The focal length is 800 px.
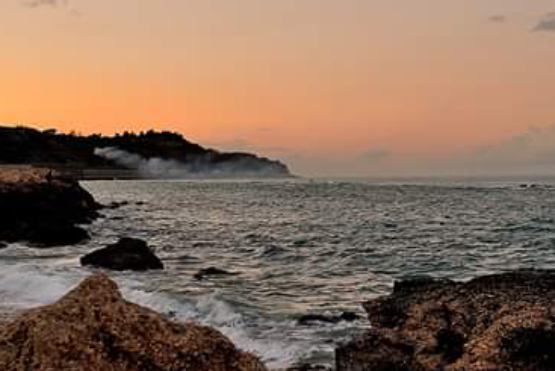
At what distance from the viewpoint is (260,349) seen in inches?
533

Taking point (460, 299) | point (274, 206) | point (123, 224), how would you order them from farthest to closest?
point (274, 206), point (123, 224), point (460, 299)

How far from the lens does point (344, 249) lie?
3132 centimetres

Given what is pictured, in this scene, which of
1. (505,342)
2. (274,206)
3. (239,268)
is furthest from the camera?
(274,206)

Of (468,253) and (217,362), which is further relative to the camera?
(468,253)

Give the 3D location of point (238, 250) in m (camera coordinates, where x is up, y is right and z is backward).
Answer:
(-2.58, -1.55, -31.88)

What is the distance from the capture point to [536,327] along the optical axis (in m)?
9.66

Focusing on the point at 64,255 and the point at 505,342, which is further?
the point at 64,255

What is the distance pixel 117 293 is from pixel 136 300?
446 inches

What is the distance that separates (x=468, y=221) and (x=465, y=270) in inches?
887

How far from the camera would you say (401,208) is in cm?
6399

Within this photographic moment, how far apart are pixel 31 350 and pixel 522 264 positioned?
21148mm

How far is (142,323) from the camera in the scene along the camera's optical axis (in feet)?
22.2

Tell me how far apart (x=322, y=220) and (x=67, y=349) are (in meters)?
43.5

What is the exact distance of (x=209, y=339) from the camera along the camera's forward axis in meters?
6.91

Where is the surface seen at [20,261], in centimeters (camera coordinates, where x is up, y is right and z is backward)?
(-231, -785, -2476)

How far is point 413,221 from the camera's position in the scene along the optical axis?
152 ft

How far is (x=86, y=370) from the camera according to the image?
6.22 metres

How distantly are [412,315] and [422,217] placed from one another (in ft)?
129

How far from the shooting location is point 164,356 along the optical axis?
21.9 ft

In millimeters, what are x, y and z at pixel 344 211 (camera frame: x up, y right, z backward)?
(-1958, 5052, -60849)

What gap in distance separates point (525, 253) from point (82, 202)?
30555 millimetres

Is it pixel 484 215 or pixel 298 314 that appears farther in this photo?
pixel 484 215
